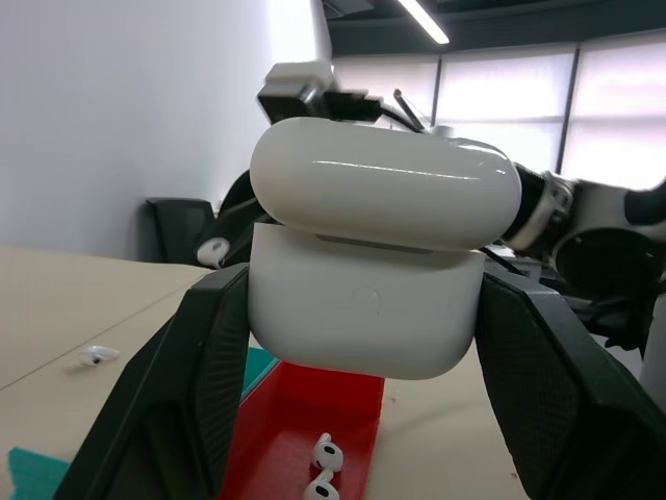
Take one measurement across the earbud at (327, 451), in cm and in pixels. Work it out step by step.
Real size ≈ 1.7 cm
Opposite edges: (313, 448), (343, 456)
Apparent size = √((343 - 313)² + (456 - 448)²) = 31 px
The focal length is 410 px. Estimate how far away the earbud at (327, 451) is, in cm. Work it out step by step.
Depth = focal length × real size / apparent size = 410 × 1.7 / 31 = 22.5 cm
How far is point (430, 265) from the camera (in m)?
0.09
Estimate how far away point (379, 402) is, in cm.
29.4
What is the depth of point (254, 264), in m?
0.09
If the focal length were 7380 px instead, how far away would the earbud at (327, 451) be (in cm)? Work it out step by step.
Depth = focal length × real size / apparent size = 7380 × 1.7 / 31 = 404.7 cm
